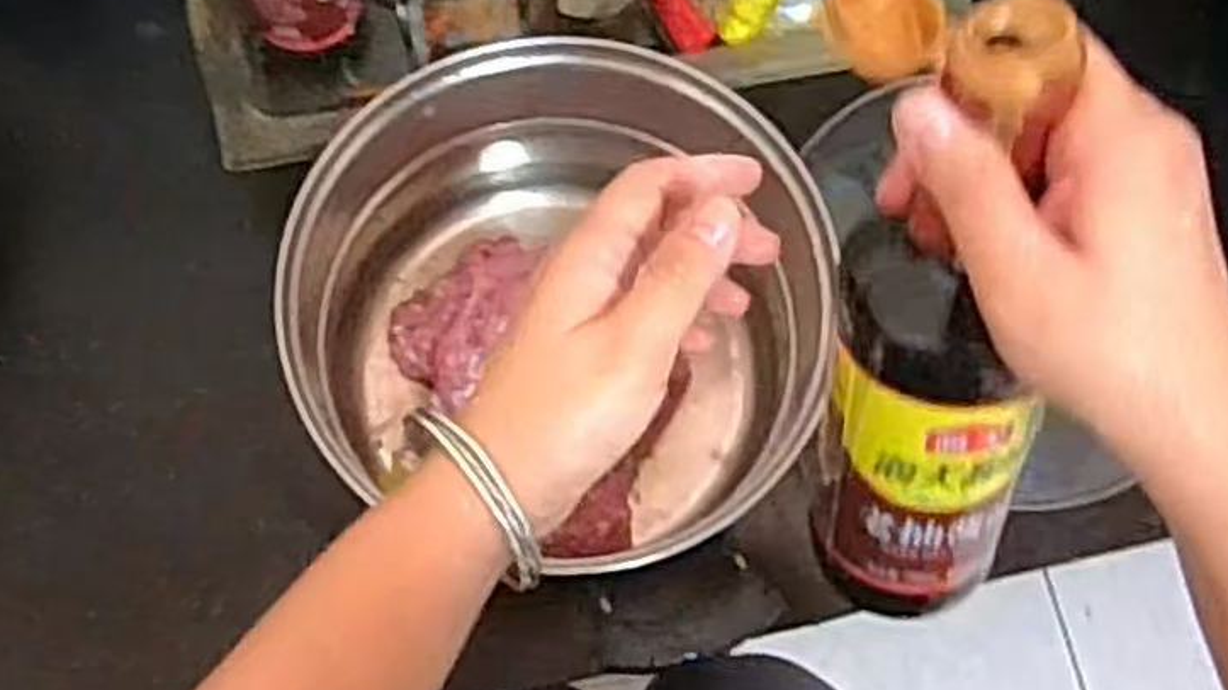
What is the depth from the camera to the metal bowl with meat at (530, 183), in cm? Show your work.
Edges: (270, 307), (832, 307)
Actual size parallel to the image plane ≈ 28.1 cm
Size in the image = 832 - 270 = 562 px
Focal length ≈ 1180 px
Depth = focal length × actual size / size in the image = 1180 × 28.1 / 562 = 59.0 cm
